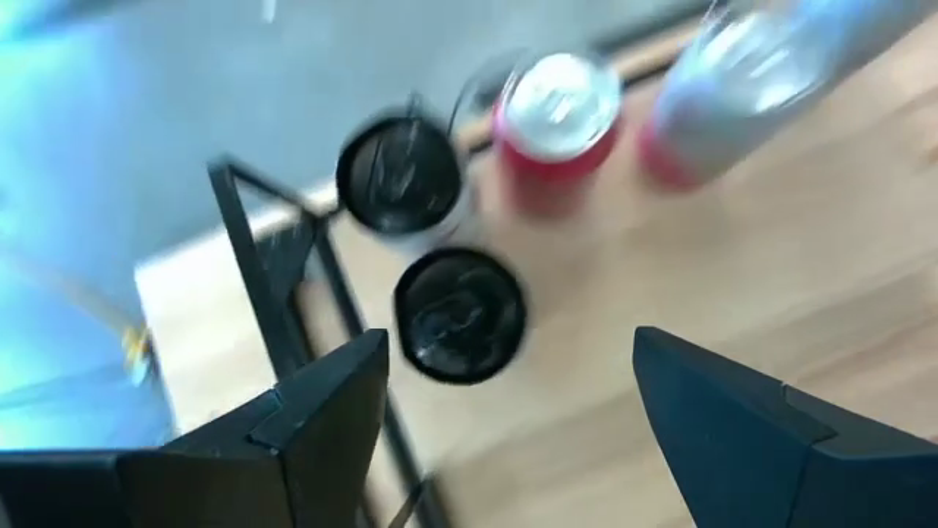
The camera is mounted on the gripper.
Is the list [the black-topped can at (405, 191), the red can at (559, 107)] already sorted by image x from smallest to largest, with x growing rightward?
yes
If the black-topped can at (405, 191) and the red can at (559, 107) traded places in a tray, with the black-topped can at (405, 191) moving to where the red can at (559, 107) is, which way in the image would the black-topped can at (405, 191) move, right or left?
right
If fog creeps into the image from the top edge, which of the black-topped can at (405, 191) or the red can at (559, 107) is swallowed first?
the red can
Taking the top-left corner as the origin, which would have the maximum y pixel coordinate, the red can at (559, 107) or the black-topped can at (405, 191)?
the black-topped can
